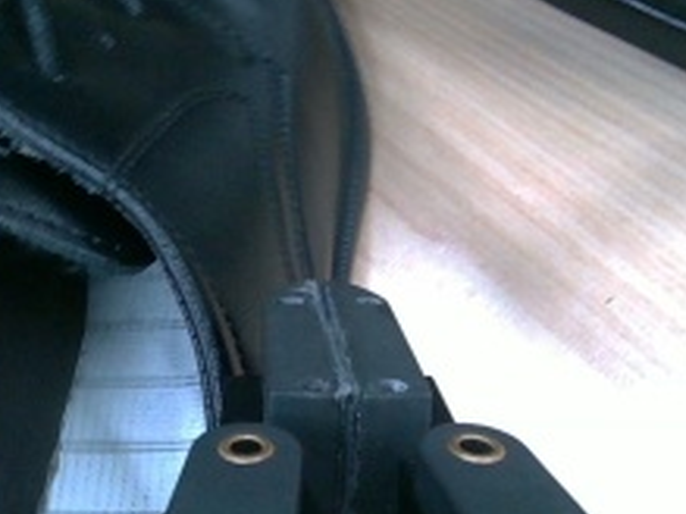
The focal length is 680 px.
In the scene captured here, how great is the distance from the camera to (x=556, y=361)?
0.164m

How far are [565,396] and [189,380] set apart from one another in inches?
3.70

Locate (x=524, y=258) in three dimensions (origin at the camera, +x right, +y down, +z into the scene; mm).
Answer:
(45, 1, 176)

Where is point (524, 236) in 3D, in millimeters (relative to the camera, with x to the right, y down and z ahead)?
(45, -5, 179)

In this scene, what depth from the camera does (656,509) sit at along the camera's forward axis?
147 millimetres

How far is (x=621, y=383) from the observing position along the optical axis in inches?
6.28

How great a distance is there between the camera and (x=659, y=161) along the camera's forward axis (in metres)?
0.181

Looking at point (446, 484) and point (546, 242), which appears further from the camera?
point (546, 242)

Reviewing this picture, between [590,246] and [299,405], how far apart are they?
11.8cm

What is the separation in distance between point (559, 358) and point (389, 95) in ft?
0.296

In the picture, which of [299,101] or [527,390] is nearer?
[527,390]

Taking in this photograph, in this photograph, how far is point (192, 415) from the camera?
0.176 m

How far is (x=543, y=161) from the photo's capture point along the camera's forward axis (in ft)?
0.614

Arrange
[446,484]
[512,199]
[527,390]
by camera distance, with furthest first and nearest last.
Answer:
[512,199] > [527,390] > [446,484]

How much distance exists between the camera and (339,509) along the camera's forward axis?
0.082m

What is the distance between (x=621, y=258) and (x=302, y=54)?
100mm

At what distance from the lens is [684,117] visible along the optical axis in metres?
0.186

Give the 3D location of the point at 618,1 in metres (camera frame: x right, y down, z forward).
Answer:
(0.072, -0.067, 0.193)

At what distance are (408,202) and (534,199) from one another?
32 mm

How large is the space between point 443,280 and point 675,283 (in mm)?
52

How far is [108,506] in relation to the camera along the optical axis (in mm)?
170

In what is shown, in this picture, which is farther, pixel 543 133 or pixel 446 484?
pixel 543 133

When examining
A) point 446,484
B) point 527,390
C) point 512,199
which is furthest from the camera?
point 512,199
